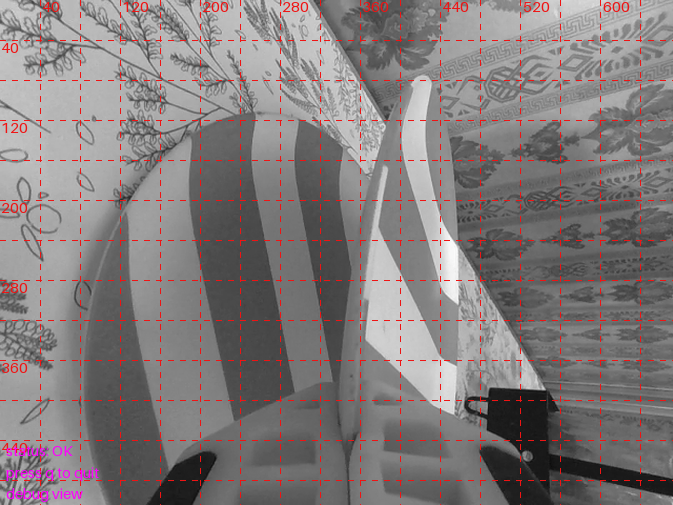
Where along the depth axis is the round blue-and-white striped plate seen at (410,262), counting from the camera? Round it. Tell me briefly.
16 centimeters from the camera.

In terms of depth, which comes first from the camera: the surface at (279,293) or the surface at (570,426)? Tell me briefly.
It looks like the surface at (279,293) is nearer.

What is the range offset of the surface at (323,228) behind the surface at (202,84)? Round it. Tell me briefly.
The surface at (323,228) is 5 centimeters farther back.

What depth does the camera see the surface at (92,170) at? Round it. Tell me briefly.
Maybe 12 centimeters.

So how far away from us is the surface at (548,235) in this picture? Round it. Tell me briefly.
Roughly 44 centimeters.

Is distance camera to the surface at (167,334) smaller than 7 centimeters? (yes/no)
no

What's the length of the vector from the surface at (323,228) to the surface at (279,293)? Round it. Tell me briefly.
About 5 centimeters.

